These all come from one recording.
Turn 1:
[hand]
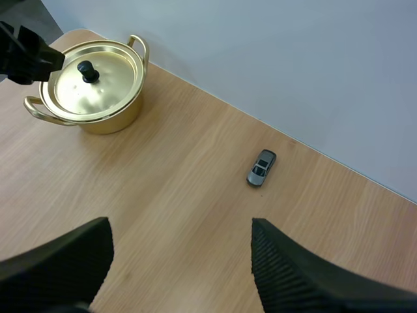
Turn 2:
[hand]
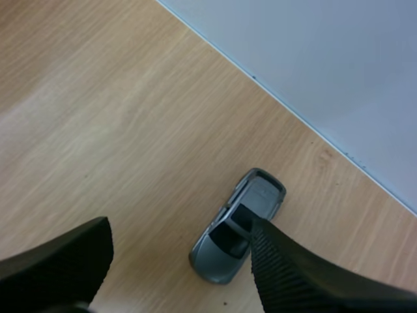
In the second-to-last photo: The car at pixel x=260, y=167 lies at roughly 0.40 m from the camera.
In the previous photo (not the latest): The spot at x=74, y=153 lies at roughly 0.44 m from the camera.
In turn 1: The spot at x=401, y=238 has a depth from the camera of 0.37 m.
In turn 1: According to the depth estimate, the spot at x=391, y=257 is 0.36 m from the camera.
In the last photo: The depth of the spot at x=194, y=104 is 0.17 m.
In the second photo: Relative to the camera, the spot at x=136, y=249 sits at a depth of 0.14 m.
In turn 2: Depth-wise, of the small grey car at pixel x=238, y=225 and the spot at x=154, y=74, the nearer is the small grey car at pixel x=238, y=225.
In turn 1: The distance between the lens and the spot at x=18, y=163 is 0.43 m.
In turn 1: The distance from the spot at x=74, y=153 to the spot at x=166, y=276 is 0.26 m.
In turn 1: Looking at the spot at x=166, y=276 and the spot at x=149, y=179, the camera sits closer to the spot at x=166, y=276.
